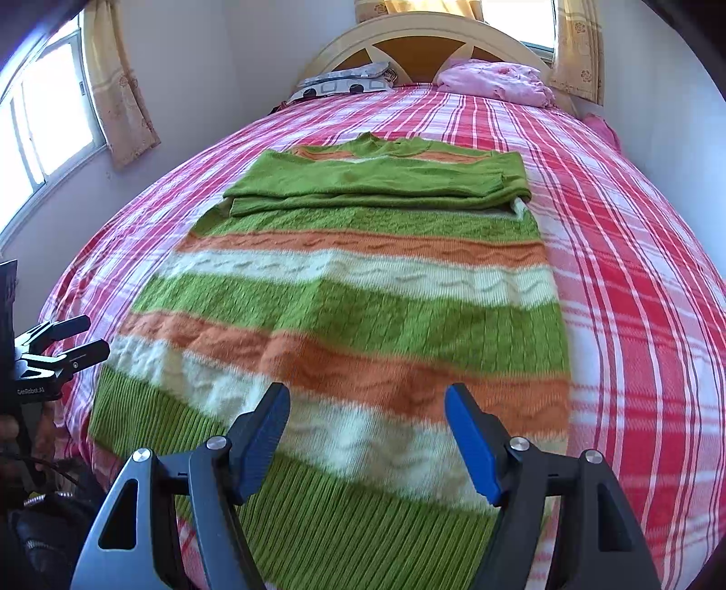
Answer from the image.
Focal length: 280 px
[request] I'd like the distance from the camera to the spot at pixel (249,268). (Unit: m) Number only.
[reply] 0.221
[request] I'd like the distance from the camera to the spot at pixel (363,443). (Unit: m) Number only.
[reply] 0.119
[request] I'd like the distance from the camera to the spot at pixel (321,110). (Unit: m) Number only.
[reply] 0.809
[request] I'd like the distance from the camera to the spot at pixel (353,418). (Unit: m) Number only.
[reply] 0.127
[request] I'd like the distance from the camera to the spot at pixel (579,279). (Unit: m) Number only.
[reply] 0.169
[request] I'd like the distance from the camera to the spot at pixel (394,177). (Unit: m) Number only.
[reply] 0.294
